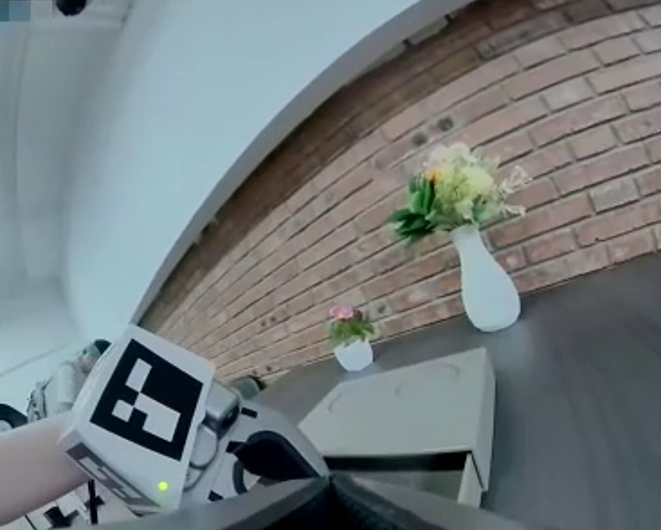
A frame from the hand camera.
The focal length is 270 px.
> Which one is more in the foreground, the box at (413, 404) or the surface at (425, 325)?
box at (413, 404)
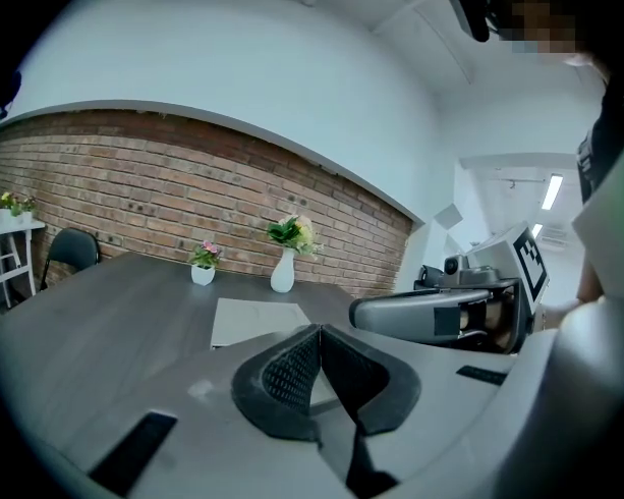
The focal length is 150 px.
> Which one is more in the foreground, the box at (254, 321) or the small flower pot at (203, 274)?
box
